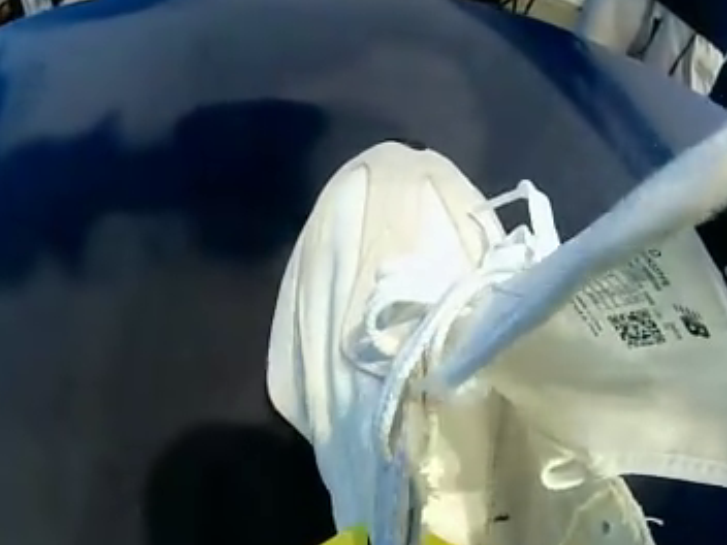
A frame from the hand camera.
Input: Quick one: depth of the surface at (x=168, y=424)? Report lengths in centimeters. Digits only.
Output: 16.6
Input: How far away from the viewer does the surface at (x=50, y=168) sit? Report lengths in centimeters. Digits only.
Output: 22.1
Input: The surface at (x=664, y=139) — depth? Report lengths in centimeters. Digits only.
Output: 35.3
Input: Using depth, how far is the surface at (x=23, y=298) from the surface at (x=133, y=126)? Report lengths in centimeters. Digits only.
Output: 12.5
